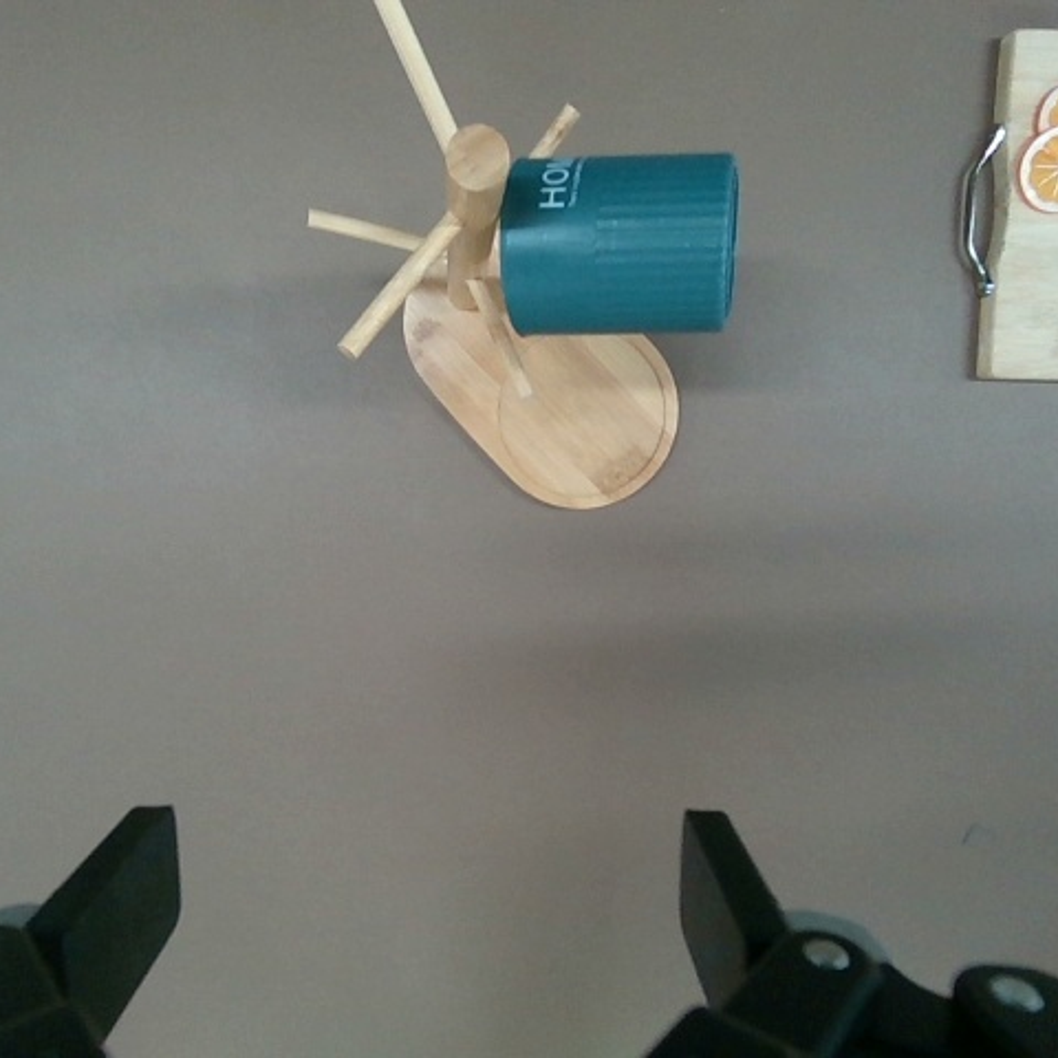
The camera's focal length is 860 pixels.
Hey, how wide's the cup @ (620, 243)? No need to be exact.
10 cm.
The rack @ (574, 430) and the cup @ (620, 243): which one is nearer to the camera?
The cup.
